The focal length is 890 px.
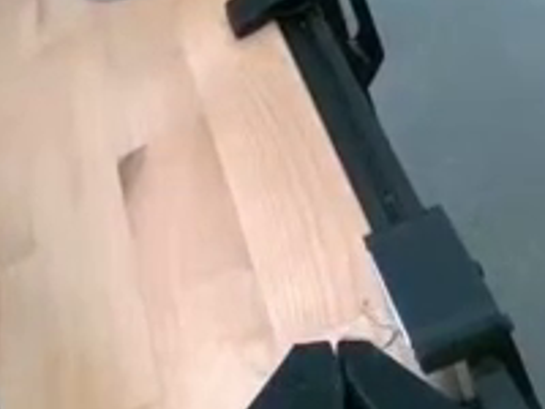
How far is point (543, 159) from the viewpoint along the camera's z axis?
1.30 meters

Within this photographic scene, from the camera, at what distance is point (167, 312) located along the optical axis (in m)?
0.34

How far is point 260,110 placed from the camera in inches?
15.16

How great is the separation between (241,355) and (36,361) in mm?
93

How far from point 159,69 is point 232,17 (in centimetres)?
4.5

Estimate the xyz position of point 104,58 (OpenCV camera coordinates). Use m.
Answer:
(-0.089, -0.077, 0.463)

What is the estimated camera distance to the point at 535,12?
1480 mm

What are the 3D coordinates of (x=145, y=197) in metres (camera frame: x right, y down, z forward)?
(-0.055, -0.003, 0.382)

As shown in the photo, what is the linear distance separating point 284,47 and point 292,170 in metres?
0.08

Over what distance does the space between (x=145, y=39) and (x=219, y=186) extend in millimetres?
128

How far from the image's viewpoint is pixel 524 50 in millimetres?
1440

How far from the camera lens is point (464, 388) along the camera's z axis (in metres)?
0.23

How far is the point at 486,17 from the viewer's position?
59.97 inches

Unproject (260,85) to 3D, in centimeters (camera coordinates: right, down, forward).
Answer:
(-0.6, -5.3, 39.6)

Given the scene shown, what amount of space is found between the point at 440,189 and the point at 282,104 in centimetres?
98.6

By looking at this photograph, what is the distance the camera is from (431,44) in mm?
1534

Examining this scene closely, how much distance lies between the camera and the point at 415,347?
0.735ft
